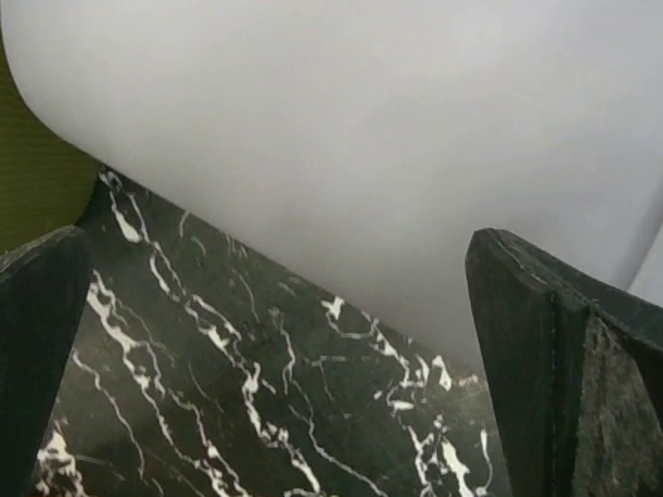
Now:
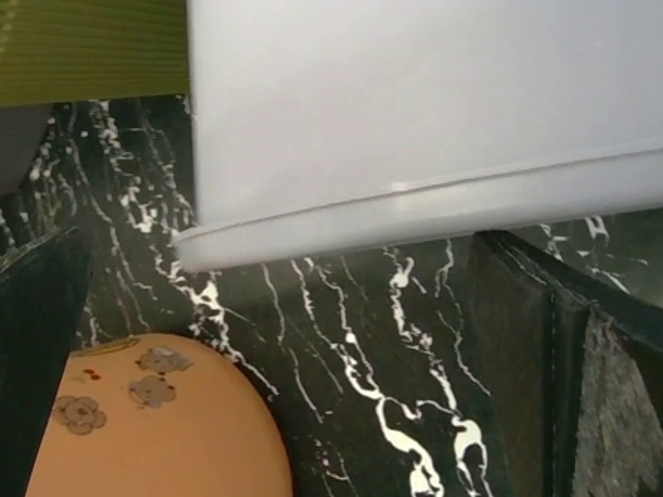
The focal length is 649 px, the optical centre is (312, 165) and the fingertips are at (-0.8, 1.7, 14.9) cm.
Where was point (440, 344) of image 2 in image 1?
[296, 435]
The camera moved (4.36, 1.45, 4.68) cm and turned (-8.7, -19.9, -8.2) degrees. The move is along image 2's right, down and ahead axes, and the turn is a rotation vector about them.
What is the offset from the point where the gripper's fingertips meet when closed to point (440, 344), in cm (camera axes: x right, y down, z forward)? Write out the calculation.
In image 1: (296, 435)
Lens distortion: small
With the camera's turn undone = (296, 435) rotated by (8.7, 19.9, 8.2) degrees = (491, 345)
Parallax in x = 491 - 440 = 51 px
Pixels from centre = 491 - 312 = 179 px
Depth = (focal length * move right - pixels from centre * move ahead) / parallax = (649 * 4.36 - 179 * 4.68) / 51 = (2829.64 - 837.72) / 51 = 1991.92 / 51 = 39.1 cm
Right of the camera = (x - centre x) * depth / focal length = (440 - 312) * 39.1 / 649 = 7.7 cm
Down from the camera = (y - centre y) * depth / focal length = (344 - 165) * 39.1 / 649 = 10.8 cm
Offset = (right, down, depth) - fingertips = (7.7, 10.8, 39.1) - (-0.8, 1.7, 14.9) = (8.5, 9.1, 24.2) cm
Between the fingers? no
